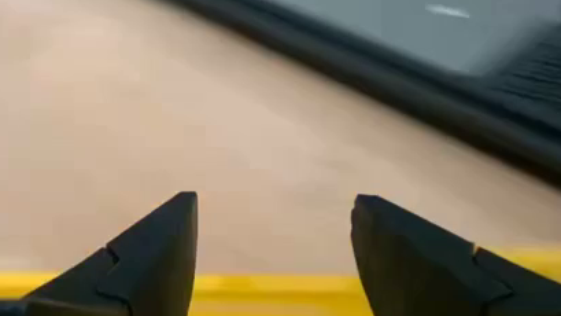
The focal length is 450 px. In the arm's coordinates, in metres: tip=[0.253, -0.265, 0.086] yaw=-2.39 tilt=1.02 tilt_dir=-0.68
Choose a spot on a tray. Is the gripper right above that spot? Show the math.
Tray: at (242, 294)
Going straight down, the gripper lands at: (301, 304)
Gap right in the picture ≈ -0.014 m
Gap up in the picture ≈ -0.009 m (measured parallel to the ground, though from here the point appears above the landing spot)
Picture right, in the arm's axes = (cos(yaw), sin(yaw)) = (cos(-2.39), sin(-2.39)) = (-0.731, -0.683)
Picture up, in the arm's axes = (-sin(yaw), cos(yaw)) = (0.683, -0.731)
Move = gap right × picture right + gap up × picture up = -0.014 × (-0.731, -0.683) + (-0.009) × (0.683, -0.731) = (0.004, 0.016) m
New position = tip + move = (0.253, -0.265) + (0.004, 0.016) = (0.257, -0.249) m
Length of the move = √(0.004² + 0.016²) = 0.016 m
Lined up (within 0.02 m)? 0.016 < 0.02, so yes
